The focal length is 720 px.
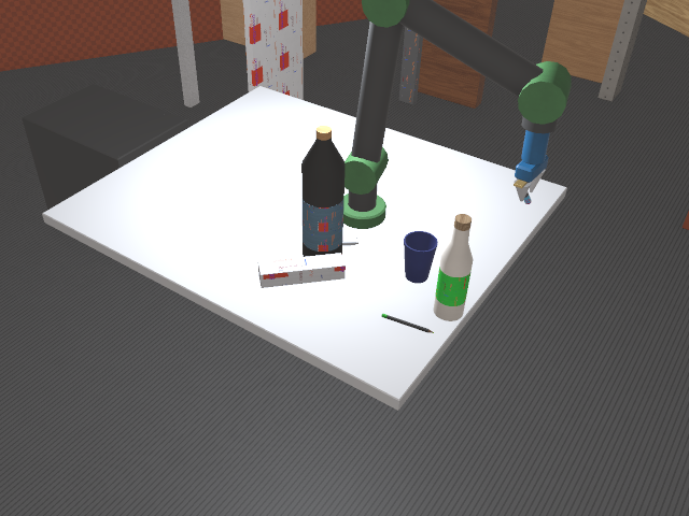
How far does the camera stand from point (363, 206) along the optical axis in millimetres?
1661

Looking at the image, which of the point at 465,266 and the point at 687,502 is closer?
the point at 465,266

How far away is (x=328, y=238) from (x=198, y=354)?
3.384 feet

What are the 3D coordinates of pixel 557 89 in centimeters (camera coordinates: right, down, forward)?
(38.7, -30.7, 133.7)

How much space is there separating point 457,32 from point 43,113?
1837mm

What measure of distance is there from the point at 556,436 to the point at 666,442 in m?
0.321

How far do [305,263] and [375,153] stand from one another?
0.947 feet

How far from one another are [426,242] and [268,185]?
1.585 feet

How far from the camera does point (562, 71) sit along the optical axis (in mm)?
1385

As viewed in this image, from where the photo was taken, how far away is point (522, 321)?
2.545 m

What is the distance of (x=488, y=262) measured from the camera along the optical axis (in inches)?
62.76

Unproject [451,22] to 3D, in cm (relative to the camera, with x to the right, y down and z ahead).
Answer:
(19.8, -43.8, 135.2)

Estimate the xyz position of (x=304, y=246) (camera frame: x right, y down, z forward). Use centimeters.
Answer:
(-8.8, -2.4, 156.7)

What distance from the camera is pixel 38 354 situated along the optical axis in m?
2.354

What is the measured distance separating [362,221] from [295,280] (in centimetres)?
24.2

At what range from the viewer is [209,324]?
2488 millimetres

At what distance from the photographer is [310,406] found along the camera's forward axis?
2224 millimetres

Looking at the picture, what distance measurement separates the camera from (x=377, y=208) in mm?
1683

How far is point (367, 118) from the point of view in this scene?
1.516 m
